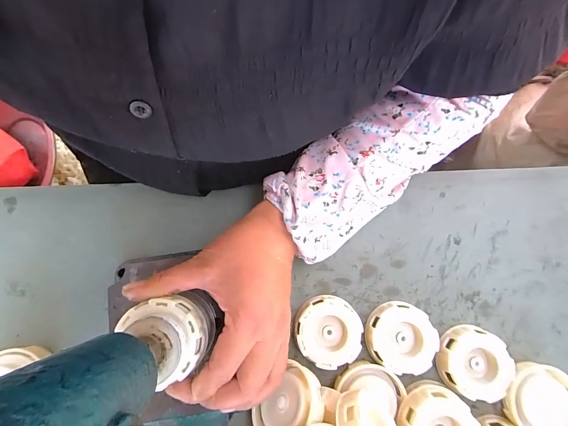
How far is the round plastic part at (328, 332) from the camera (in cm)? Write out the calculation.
Opposite edges: (327, 294), (327, 370)
True size: about 7.1 cm
Size in the image = 370 - 294 = 76 px
Focal length: about 300 px
Distance = focal length * true size / size in the image = 300 * 7.1 / 76 = 28.0 cm
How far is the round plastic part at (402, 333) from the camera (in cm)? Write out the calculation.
Opposite edges: (364, 337), (439, 337)
True size: about 7.0 cm
Size in the image = 439 - 364 = 75 px
Distance = focal length * true size / size in the image = 300 * 7.0 / 75 = 28.0 cm
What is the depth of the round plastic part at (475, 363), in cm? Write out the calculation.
Opposite edges: (435, 363), (515, 363)
True size: about 7.4 cm
Size in the image = 515 - 435 = 80 px
Distance = focal length * true size / size in the image = 300 * 7.4 / 80 = 27.8 cm
